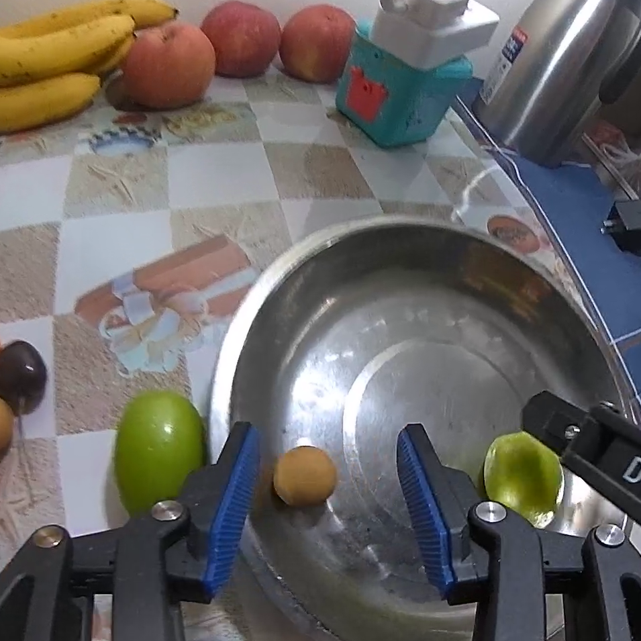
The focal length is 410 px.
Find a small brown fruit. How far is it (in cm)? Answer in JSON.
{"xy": [305, 475], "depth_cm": 14.7}
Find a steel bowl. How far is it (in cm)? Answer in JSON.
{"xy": [290, 288], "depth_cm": 18.4}
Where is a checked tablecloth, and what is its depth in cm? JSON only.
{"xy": [15, 254], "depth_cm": 18.0}
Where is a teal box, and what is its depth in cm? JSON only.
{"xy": [401, 107], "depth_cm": 27.0}
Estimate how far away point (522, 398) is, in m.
0.221
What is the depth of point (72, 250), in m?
0.192
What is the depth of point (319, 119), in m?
0.304
